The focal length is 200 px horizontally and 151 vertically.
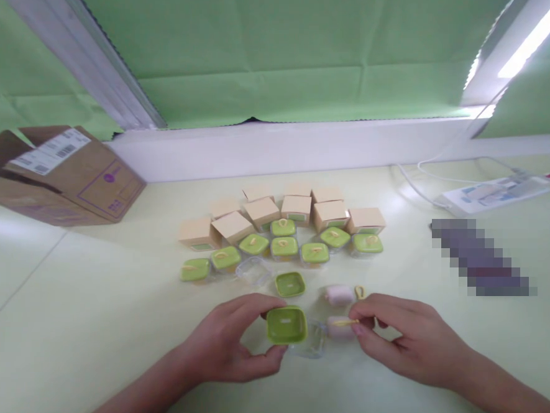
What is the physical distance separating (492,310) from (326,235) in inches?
10.97

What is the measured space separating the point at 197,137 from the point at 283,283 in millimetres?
432

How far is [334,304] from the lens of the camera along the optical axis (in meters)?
0.269

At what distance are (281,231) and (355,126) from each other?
0.350 m

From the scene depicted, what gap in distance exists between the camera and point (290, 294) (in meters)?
0.309

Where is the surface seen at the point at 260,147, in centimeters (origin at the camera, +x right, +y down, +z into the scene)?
(-3.2, -17.0, 45.3)

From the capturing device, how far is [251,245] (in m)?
0.334

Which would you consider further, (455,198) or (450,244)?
(455,198)

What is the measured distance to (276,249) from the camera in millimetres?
327

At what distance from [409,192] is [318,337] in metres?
0.432

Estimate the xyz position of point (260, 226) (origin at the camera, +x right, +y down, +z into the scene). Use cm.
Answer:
(-2.6, 4.9, 37.9)

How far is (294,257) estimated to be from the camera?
1.099 feet

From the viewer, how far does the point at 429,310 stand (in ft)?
0.594

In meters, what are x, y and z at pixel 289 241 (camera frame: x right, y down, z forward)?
(0.025, 0.077, 0.336)

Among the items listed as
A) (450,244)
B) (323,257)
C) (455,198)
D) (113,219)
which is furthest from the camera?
(113,219)

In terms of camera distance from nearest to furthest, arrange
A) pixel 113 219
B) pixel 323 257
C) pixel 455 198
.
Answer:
pixel 323 257, pixel 455 198, pixel 113 219

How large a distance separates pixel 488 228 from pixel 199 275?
1.595ft

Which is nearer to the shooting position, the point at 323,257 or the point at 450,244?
the point at 323,257

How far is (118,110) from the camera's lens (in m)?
0.458

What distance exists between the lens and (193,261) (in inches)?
12.77

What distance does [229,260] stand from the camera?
32.2 cm

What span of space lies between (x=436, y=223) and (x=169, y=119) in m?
0.685
